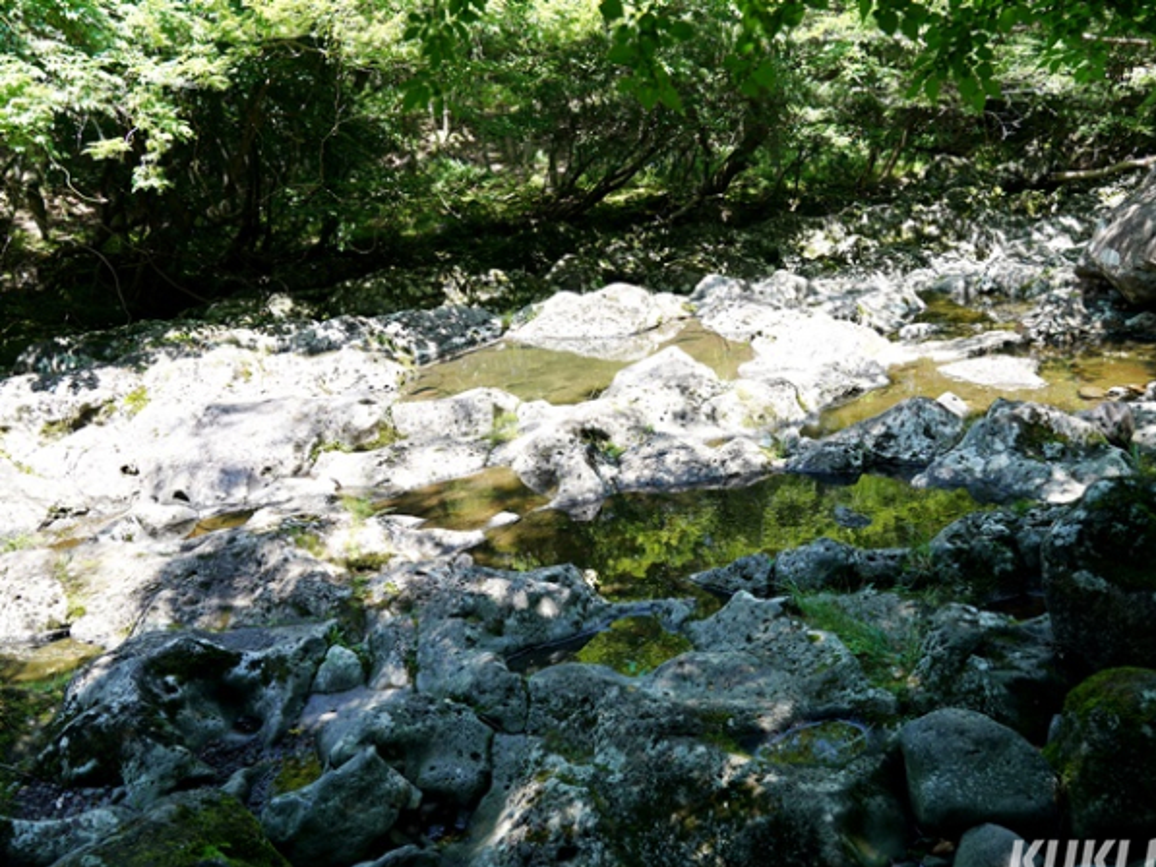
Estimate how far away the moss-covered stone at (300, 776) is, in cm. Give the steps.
Edge pixels: (272, 785), (323, 768)
True size ≈ 25.9 cm
Size in pixels = √((323 − 272)² + (785 − 768)²) = 54 px
Focal length ≈ 870 px
Depth = focal length × true size ÷ size in pixels = 870 × 25.9 ÷ 54 = 417.3 cm
